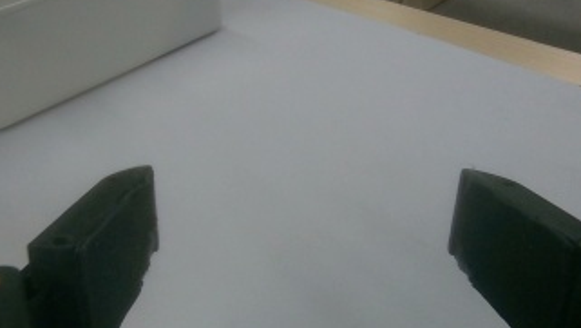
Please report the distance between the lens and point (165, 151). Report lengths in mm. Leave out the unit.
299

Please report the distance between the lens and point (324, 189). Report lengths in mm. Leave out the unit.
265

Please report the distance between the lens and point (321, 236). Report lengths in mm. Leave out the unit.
239

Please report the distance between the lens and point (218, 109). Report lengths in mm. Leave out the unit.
335

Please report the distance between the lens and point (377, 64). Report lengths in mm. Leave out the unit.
376

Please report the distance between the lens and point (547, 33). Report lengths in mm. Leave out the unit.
1768

